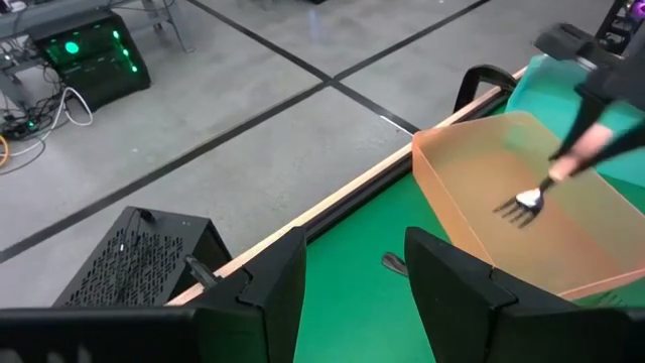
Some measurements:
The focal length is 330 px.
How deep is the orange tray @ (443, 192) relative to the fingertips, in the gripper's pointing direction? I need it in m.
0.278 meters ahead.
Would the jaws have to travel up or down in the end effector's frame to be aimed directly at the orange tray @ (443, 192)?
You'd move down.
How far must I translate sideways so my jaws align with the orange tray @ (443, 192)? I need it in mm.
That's 134 millimeters right.
